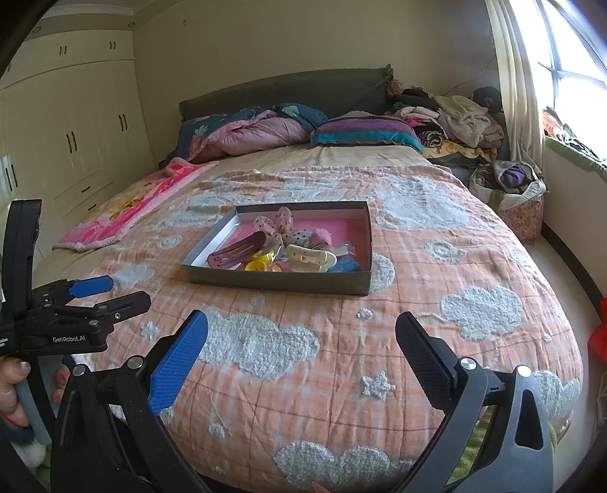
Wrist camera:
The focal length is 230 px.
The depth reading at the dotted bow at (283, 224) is 42.8 cm.
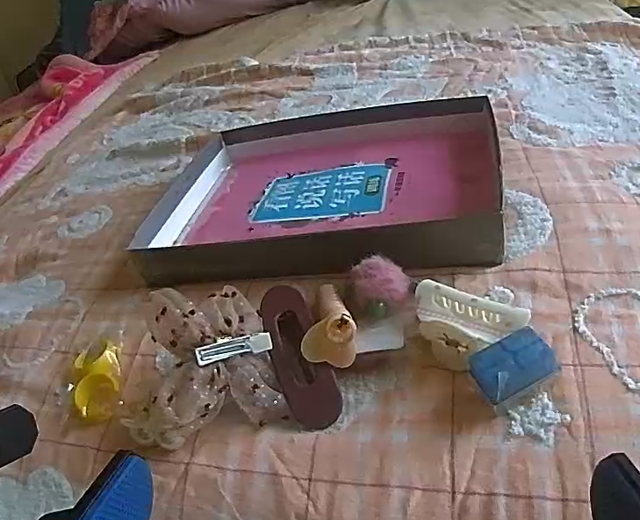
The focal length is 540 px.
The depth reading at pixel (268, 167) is 57.5 cm.
